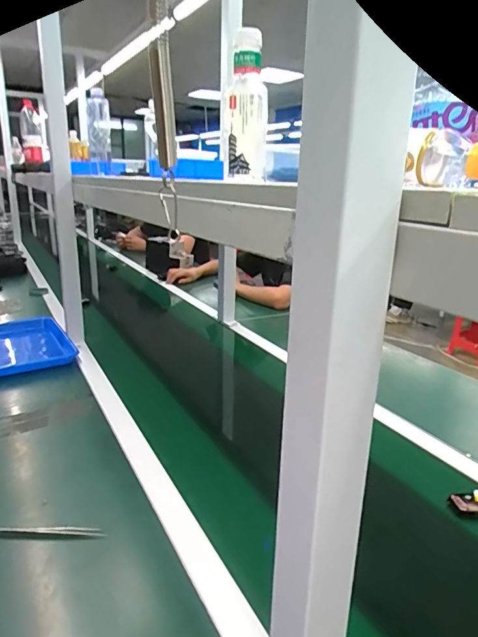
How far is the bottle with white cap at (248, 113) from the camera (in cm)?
67.2
